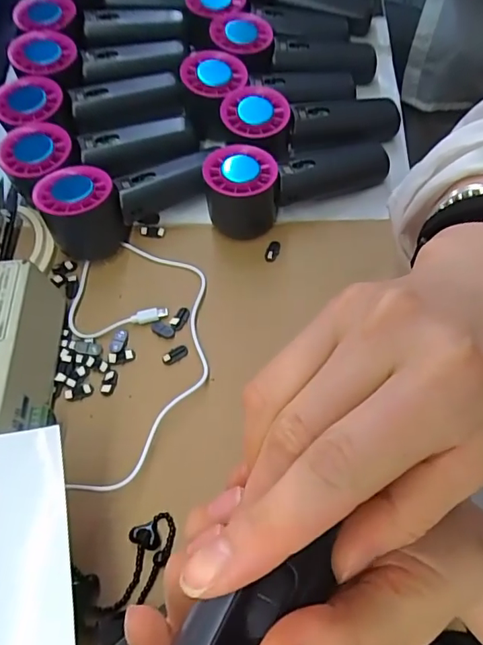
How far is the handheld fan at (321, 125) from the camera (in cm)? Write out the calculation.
Edges: (219, 111), (399, 129)
Physical size ~ 16.2 cm
Size in pixels = sqrt((399 - 219)**2 + (129 - 111)**2) = 181 px
Focal length ~ 500 px
Distance = focal length * physical size / size in pixels = 500 * 16.2 / 181 = 44.8 cm
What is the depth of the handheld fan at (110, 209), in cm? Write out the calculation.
Edges: (35, 207), (205, 187)
Physical size ~ 14.0 cm
Size in pixels = sqrt((205 - 35)**2 + (207 - 187)**2) = 171 px
Distance = focal length * physical size / size in pixels = 500 * 14.0 / 171 = 40.9 cm
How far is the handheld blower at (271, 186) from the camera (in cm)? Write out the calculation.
Edges: (202, 176), (387, 174)
Physical size ~ 15.4 cm
Size in pixels = sqrt((387 - 202)**2 + (176 - 174)**2) = 185 px
Distance = focal length * physical size / size in pixels = 500 * 15.4 / 185 = 41.6 cm
